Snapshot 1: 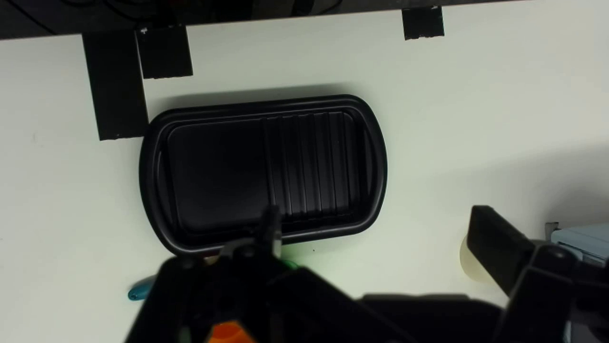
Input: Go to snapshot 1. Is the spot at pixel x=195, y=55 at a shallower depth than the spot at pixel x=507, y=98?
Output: yes
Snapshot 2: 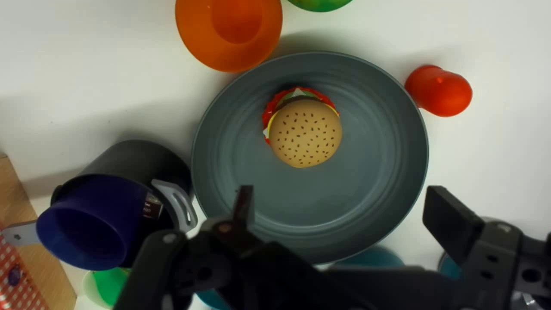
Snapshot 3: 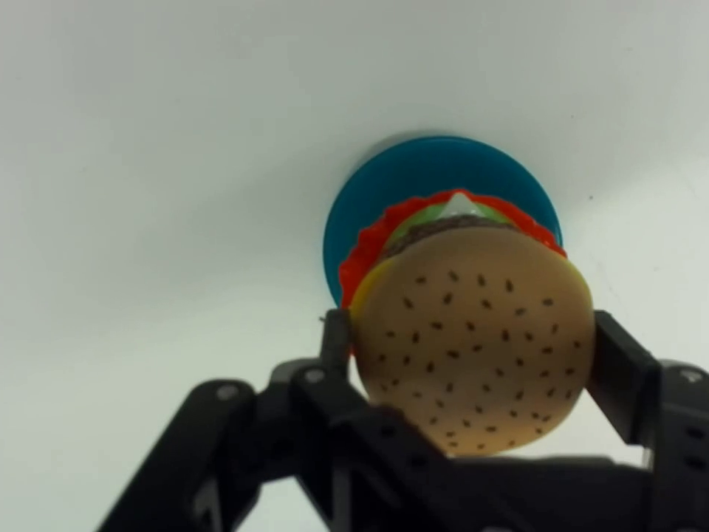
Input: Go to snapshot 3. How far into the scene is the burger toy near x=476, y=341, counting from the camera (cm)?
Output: 13.6 cm
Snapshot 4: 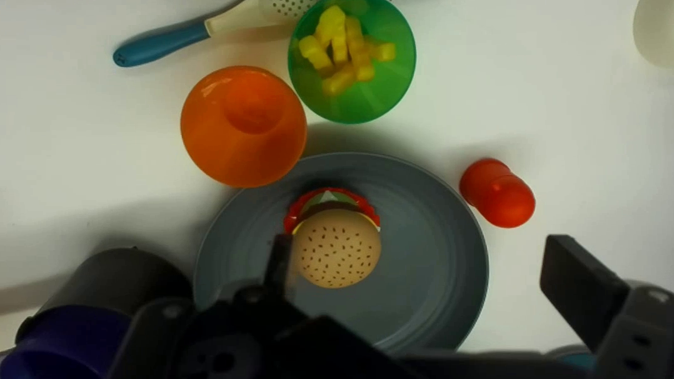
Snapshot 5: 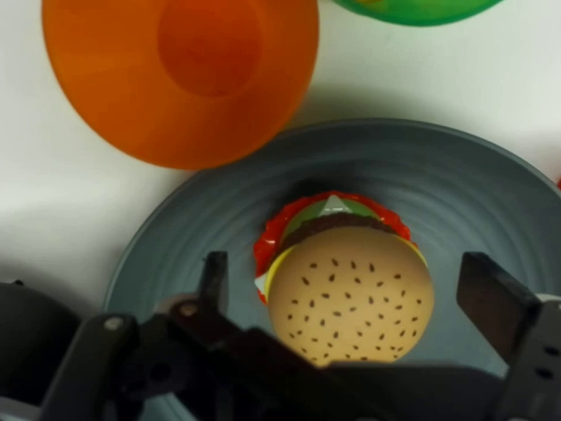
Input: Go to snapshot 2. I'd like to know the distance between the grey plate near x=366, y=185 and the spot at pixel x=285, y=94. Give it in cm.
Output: 15.3 cm
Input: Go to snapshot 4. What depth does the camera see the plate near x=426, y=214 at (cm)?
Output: 40.1 cm
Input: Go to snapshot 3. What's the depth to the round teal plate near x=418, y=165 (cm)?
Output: 22.0 cm
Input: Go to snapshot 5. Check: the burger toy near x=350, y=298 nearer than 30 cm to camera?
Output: yes
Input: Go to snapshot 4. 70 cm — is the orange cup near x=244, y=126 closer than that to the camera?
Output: yes
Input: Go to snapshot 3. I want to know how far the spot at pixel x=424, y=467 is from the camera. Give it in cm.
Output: 8.6 cm
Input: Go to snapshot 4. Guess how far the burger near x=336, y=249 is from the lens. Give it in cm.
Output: 33.4 cm
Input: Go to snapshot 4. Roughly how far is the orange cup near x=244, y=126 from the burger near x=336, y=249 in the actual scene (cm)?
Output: 12.2 cm
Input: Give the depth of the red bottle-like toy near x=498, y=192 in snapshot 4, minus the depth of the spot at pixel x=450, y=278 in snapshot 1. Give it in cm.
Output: -10.1 cm
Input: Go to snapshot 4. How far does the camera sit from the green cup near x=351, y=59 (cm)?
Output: 33.5 cm
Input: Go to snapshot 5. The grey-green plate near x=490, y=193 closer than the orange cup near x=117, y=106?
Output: no
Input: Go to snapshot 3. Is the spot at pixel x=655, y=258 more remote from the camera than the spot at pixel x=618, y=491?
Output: yes
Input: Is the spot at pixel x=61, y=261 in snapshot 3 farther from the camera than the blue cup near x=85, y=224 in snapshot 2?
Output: no
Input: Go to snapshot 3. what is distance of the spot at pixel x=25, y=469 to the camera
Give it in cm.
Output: 30.5 cm
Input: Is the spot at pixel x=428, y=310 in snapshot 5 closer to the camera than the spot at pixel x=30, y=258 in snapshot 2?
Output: yes
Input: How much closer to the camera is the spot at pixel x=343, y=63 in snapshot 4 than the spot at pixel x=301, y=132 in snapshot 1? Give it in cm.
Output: 5.6 cm
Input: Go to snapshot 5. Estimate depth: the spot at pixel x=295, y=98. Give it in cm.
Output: 12.8 cm
